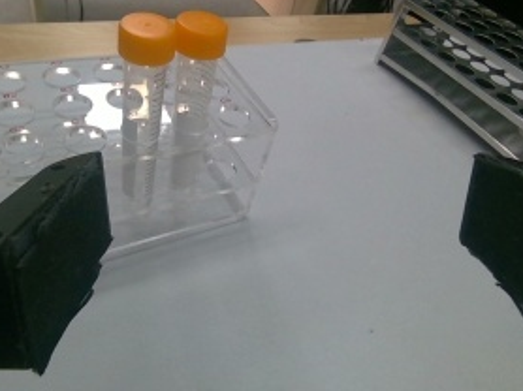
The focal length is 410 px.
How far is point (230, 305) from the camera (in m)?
0.208
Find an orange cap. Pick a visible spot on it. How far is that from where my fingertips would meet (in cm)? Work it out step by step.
Where the fingertips would meet: pixel (278, 172), depth ≈ 11.2 cm
Orange cap: pixel (147, 42), depth ≈ 14.2 cm
Ahead = object depth - fingertip depth = 14.2 - 11.2 = 3.0 cm
Right of the fingertips ≈ -4.3 cm
Down from the fingertips ≈ -4.5 cm
Total distance = √(ahead² + right² + down²) = √(3.0² + (-4.3)² + (-4.5)²) = 6.9 cm
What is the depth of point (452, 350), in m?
0.214
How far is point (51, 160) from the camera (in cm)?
16.0
